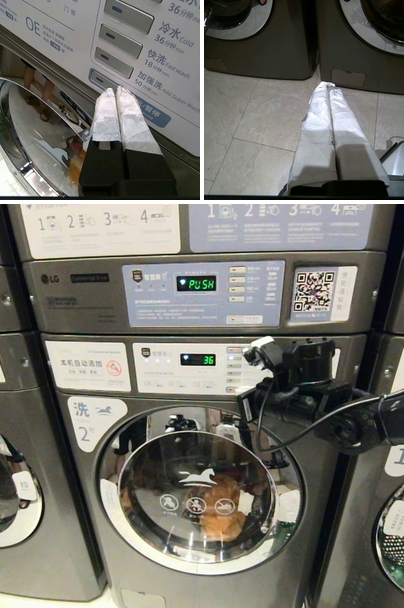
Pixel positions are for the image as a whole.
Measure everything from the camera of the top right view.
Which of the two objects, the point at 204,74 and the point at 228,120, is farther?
the point at 204,74

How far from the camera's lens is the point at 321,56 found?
88.4 cm

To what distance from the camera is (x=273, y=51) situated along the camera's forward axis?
952 millimetres

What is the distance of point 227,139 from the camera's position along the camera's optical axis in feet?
3.535

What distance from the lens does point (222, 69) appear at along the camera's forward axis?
4.178ft

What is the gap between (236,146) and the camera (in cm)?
104.0

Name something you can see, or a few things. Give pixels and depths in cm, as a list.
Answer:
- tiled floor (245,125): 109.8 cm

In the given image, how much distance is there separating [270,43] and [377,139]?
2.366 ft

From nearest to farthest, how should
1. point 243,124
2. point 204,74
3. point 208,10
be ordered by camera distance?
point 208,10, point 243,124, point 204,74

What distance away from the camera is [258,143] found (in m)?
1.019

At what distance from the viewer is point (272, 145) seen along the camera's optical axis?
99.5 centimetres

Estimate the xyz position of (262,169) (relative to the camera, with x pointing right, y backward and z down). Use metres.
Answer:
(-0.216, -0.944, 0.359)

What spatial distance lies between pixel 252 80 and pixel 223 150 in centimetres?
48.4

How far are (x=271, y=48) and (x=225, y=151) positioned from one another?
624 mm

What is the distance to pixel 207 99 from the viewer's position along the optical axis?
1.261 metres

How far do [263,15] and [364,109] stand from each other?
686 mm

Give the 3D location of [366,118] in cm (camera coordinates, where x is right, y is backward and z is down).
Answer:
(33.9, -97.9, 10.0)

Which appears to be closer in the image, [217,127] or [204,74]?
[217,127]
